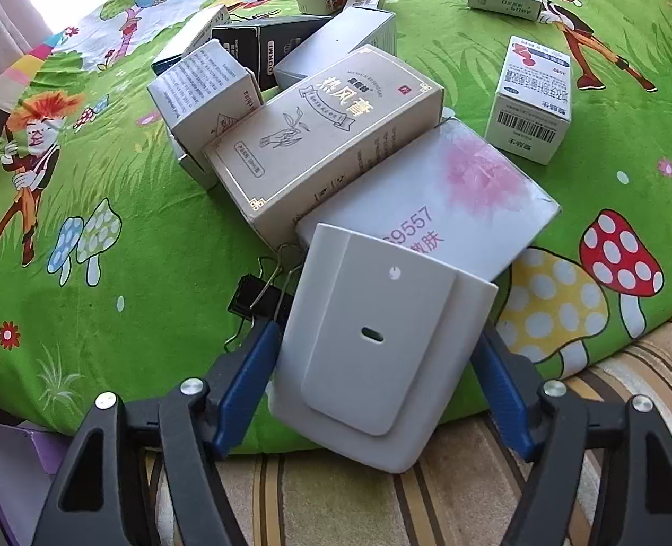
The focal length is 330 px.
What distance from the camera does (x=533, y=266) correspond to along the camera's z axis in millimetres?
134

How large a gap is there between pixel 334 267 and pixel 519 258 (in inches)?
3.68

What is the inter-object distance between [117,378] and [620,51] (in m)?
0.489

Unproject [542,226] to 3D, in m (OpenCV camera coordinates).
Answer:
(0.078, -0.016, 0.105)

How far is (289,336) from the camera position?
10.9 cm

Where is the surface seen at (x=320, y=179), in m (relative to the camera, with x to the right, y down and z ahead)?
(-0.006, -0.034, 0.116)

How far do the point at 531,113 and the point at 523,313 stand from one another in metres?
0.095

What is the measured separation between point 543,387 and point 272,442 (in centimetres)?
11.6

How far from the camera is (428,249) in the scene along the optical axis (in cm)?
11.1

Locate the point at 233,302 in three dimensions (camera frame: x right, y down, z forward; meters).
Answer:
(-0.044, 0.013, 0.134)

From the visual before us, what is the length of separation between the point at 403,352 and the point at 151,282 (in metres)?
0.148

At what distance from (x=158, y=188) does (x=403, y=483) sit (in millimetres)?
218

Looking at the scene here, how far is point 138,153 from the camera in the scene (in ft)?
0.692

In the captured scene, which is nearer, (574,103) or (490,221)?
(490,221)

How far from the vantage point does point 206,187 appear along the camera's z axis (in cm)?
17.8

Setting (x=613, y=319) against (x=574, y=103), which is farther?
(x=574, y=103)

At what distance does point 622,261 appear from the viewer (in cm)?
12.3

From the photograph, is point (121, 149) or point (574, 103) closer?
point (574, 103)

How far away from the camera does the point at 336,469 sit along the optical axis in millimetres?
129

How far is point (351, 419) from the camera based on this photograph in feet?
0.327

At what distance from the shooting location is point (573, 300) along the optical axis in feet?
0.408

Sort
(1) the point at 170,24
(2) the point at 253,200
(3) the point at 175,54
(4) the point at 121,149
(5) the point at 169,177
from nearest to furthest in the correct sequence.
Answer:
(2) the point at 253,200 < (3) the point at 175,54 < (5) the point at 169,177 < (4) the point at 121,149 < (1) the point at 170,24

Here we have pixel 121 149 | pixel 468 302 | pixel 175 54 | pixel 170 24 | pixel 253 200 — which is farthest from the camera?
pixel 170 24
